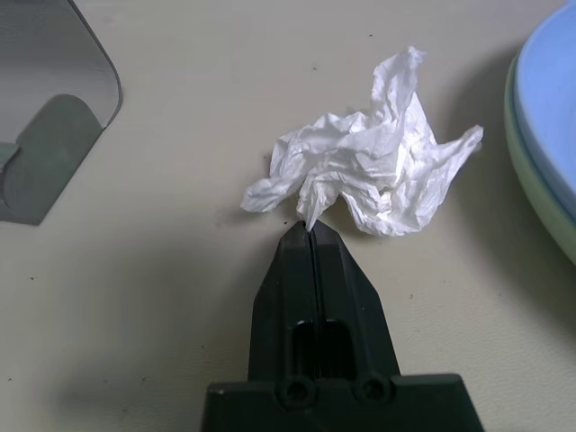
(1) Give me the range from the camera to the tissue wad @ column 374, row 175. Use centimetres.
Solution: roughly 11.3cm
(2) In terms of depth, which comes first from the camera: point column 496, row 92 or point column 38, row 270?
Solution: point column 38, row 270
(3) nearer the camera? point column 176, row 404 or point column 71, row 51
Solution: point column 176, row 404
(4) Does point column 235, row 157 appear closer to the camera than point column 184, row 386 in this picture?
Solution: no
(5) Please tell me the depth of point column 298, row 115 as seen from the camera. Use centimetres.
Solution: roughly 16.5cm
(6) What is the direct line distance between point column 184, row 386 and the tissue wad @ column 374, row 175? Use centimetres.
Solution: roughly 8.6cm
